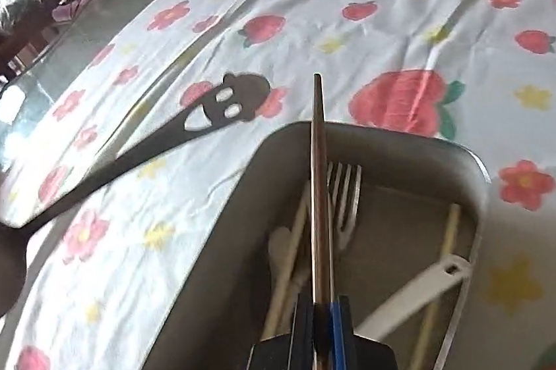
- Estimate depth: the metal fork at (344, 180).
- About 9.5 inches.
